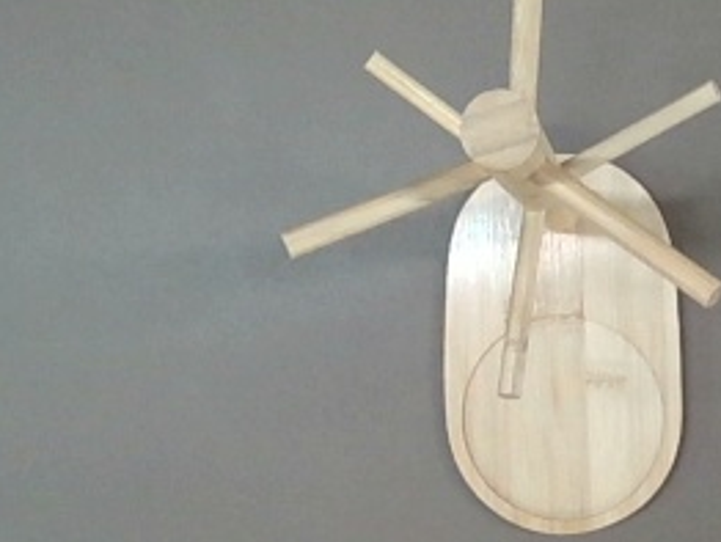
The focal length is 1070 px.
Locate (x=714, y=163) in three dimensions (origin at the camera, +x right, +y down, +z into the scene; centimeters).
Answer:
(20.2, -6.3, 60.1)

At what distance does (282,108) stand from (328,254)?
8.9 centimetres

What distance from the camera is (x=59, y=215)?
0.695 m

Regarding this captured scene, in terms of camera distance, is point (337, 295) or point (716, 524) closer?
point (716, 524)

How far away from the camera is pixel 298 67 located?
66.2 cm

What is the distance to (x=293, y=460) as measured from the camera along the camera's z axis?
2.152ft

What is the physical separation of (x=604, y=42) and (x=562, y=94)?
38 millimetres

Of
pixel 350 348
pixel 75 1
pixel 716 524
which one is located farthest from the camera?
pixel 75 1

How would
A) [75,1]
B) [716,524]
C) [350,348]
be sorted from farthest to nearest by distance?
[75,1]
[350,348]
[716,524]

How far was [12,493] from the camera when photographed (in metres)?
0.698

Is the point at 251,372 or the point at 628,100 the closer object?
the point at 628,100

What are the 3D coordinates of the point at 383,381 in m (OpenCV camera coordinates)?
(0.014, 0.066, 0.644)

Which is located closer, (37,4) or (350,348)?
(350,348)

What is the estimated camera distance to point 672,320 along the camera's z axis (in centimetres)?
59.3

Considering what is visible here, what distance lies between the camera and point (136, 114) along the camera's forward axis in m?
0.685

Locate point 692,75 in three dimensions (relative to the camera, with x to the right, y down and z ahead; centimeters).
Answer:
(18.9, -11.3, 60.5)

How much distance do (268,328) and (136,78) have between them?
6.51 inches

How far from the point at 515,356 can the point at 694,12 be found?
0.859 ft

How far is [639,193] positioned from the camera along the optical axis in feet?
1.977

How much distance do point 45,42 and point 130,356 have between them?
19.0cm

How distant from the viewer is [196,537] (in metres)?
0.669

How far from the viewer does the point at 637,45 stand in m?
0.614

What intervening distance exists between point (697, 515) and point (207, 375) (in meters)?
0.306
